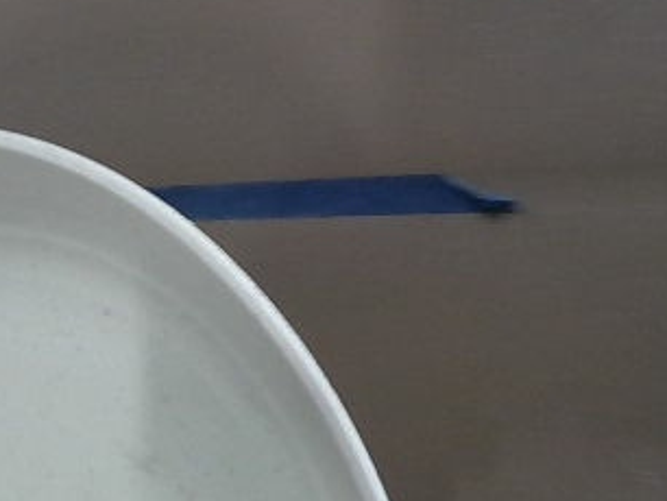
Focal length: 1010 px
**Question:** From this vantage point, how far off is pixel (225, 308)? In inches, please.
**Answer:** 7.3

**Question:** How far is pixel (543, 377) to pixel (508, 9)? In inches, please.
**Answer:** 3.5

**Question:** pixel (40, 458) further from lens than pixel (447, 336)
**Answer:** No

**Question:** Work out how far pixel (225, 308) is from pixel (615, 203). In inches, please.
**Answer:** 3.9

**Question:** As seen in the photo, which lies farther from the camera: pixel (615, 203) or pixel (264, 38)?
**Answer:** pixel (264, 38)

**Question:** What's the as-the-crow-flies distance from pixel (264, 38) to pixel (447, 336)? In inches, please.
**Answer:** 3.7

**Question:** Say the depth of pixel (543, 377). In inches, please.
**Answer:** 9.4

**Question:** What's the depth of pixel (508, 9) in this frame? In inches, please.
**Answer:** 9.6

